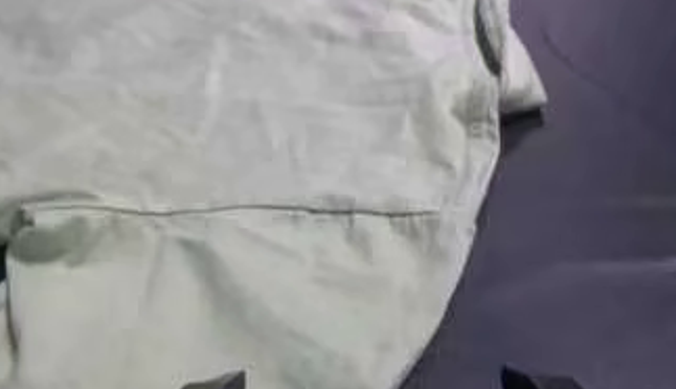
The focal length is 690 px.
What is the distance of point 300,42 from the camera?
0.425m

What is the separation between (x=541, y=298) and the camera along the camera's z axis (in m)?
0.269

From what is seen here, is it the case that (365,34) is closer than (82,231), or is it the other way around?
(82,231)

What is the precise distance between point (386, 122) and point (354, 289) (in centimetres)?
11.3

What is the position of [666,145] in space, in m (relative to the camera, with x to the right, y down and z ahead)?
(0.165, -0.024, 0.343)

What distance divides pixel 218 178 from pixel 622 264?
0.596 ft

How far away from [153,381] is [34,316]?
5.4 centimetres

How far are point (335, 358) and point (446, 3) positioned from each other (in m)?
0.273

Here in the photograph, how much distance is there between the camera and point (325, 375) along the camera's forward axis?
25.1 cm

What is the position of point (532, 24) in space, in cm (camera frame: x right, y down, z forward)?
(12.8, -11.1, 45.4)

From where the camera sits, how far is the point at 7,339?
26.1 cm

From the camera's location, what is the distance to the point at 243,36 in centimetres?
43.5

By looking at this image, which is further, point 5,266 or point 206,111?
point 206,111

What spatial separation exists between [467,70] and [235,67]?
0.133 m

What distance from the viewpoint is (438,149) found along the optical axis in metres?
0.331

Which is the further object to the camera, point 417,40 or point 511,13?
point 511,13

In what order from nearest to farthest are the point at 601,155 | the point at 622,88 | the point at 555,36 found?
the point at 601,155, the point at 622,88, the point at 555,36

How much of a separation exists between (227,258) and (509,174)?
142 mm

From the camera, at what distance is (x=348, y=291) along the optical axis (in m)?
0.268

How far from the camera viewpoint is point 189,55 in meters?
0.420

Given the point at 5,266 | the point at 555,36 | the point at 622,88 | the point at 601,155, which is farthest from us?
the point at 555,36

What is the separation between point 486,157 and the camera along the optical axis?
0.327 m

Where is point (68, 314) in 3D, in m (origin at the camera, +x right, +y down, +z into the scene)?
(-0.105, 0.047, 0.265)
